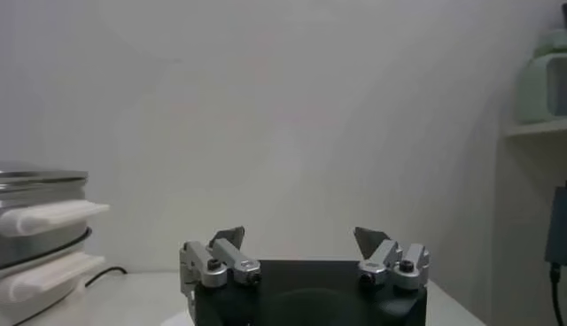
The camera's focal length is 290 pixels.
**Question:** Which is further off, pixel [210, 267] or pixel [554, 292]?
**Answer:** Pixel [554, 292] is the farther one.

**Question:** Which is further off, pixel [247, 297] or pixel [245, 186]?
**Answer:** Pixel [245, 186] is the farther one.

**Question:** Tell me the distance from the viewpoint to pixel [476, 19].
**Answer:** 643 mm from the camera.

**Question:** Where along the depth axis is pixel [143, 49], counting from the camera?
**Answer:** It's roughly 648 mm from the lens.

